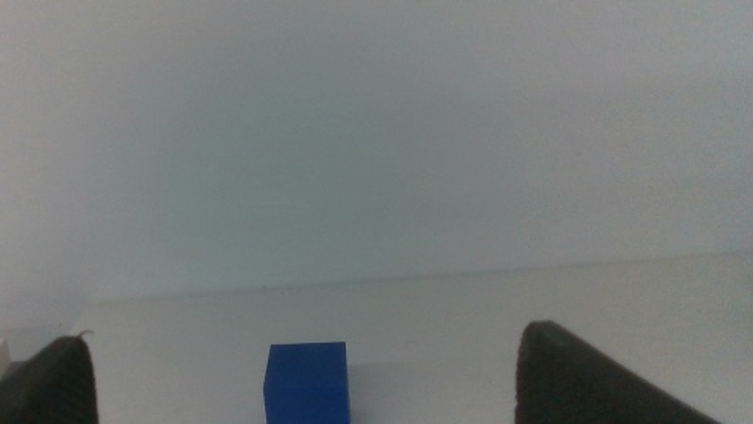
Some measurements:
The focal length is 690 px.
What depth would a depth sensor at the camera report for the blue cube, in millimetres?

413 mm

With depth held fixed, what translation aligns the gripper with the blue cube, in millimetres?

right 11 mm, down 185 mm

